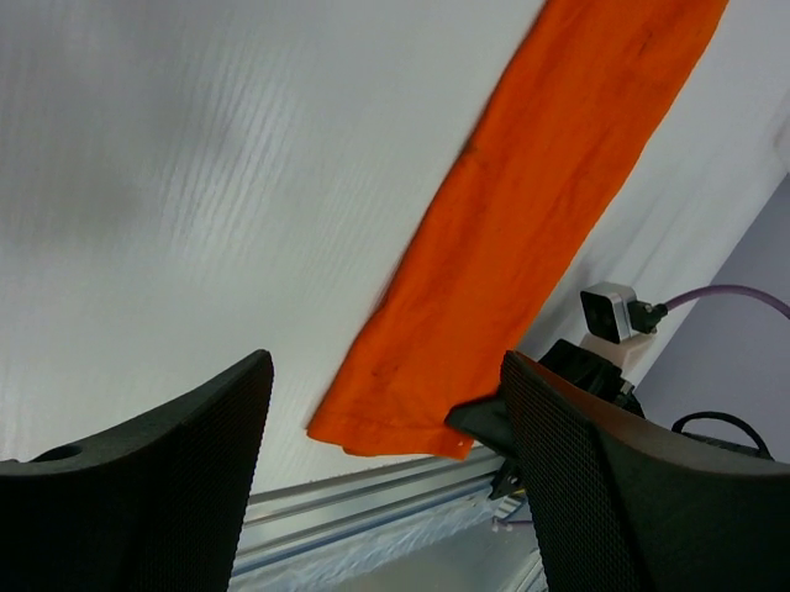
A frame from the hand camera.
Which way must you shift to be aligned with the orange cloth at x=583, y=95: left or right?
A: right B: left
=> A
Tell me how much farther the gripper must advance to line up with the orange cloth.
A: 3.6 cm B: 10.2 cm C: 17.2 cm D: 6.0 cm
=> C
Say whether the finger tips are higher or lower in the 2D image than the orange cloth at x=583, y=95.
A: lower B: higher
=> A
